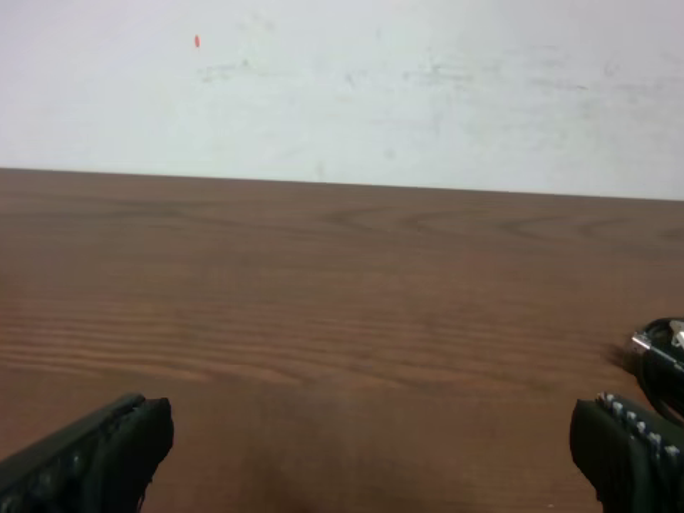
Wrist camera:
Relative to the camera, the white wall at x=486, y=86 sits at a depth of 54 centimetres.
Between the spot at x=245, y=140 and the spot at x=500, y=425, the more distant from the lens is the spot at x=245, y=140.
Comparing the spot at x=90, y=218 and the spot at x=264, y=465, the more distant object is the spot at x=90, y=218.
